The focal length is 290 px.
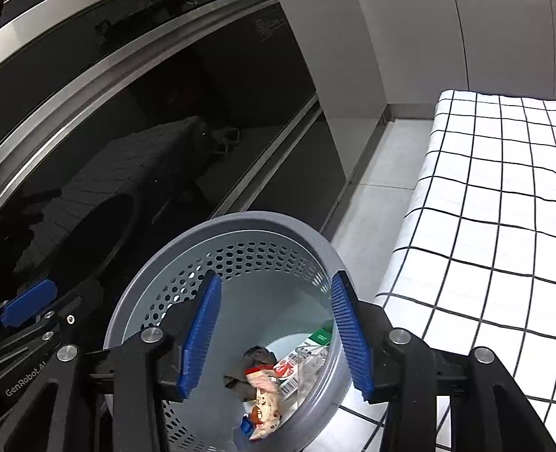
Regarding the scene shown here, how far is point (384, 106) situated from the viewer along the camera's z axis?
1.045 metres

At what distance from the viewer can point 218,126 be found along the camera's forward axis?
0.447 meters

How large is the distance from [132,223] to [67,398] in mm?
356

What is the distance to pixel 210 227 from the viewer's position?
13.05 inches

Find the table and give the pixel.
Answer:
(535,221)

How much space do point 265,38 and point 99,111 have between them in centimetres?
35.8

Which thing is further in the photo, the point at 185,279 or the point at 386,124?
the point at 386,124

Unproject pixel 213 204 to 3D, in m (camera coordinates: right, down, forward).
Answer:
(-0.105, -0.034, 0.471)

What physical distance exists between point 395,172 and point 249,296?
0.735m

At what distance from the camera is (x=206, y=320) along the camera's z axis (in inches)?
3.70

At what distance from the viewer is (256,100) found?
1.649ft

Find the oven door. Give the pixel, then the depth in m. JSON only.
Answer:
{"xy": [131, 126], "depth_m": 0.332}

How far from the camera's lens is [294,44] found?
557mm

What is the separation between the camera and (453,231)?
0.227 metres

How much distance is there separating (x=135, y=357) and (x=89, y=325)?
37.1 cm

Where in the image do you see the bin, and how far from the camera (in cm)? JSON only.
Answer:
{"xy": [160, 274], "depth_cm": 33.4}

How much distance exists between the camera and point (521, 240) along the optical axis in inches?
7.42

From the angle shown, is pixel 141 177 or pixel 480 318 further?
pixel 141 177

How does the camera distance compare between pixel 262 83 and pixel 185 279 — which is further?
pixel 262 83

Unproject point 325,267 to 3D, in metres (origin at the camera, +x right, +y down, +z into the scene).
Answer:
(0.038, 0.033, 0.228)
